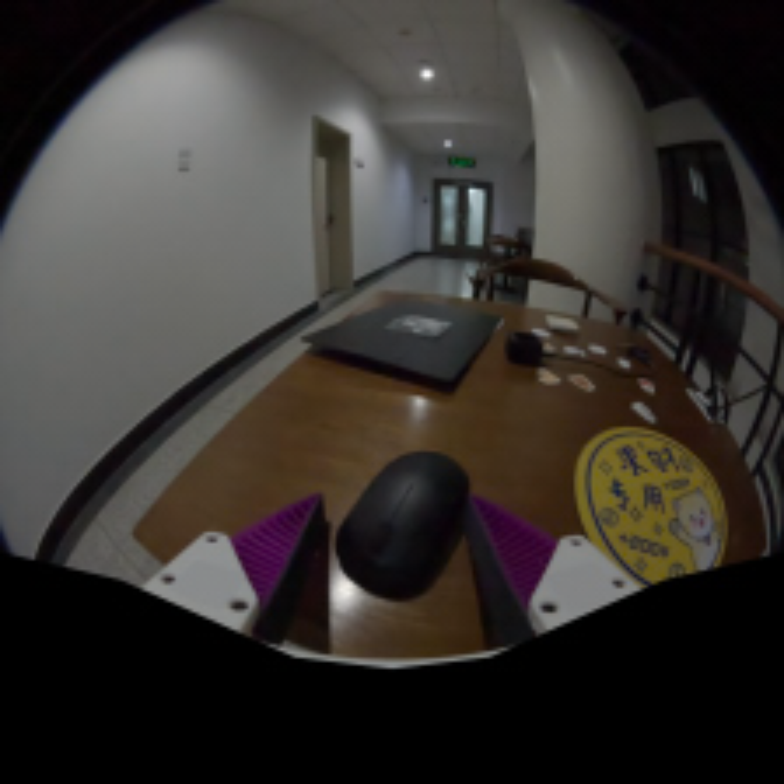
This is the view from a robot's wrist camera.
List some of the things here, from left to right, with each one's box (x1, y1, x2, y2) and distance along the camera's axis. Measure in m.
1. black laptop: [304, 301, 504, 385], 0.435 m
2. wooden chair: [472, 256, 626, 326], 1.200 m

